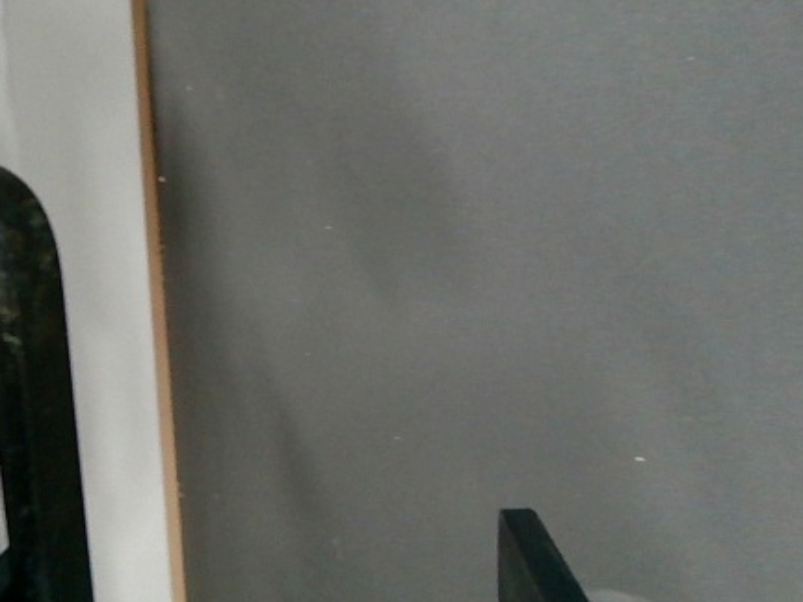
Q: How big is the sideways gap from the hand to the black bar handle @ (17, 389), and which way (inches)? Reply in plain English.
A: It's 1.5 inches left.
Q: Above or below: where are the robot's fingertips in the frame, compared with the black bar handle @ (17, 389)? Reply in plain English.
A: The robot's fingertips appear below the black bar handle @ (17, 389) in the frame.
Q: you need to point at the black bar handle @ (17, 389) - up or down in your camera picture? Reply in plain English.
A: Move up in the image.
